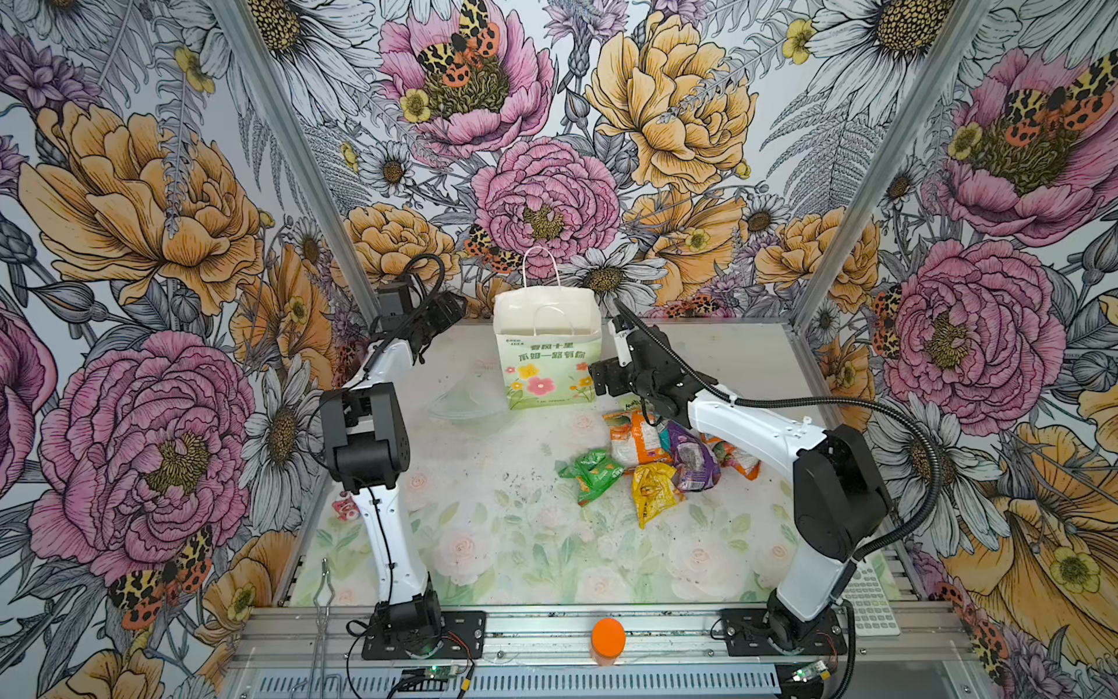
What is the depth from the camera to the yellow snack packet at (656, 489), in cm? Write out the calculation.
Edges: (650, 463), (662, 515)
Physical size ~ 9.9 cm
Size in pixels = sqrt((662 - 650)**2 + (515 - 463)**2) = 53 px
Focal length ~ 440 px
Depth = focal length * physical size / size in pixels = 440 * 9.9 / 53 = 82.2 cm
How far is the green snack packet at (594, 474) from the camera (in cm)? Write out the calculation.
Edges: (582, 455), (606, 492)
Physical size ~ 9.2 cm
Size in pixels = sqrt((606 - 582)**2 + (492 - 455)**2) = 44 px
Depth = focal length * physical size / size in pixels = 440 * 9.2 / 44 = 92.0 cm
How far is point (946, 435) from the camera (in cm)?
79.9
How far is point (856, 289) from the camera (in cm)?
104.4
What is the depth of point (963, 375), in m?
0.760
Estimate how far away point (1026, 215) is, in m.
0.656
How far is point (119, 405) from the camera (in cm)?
55.4
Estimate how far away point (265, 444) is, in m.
0.815
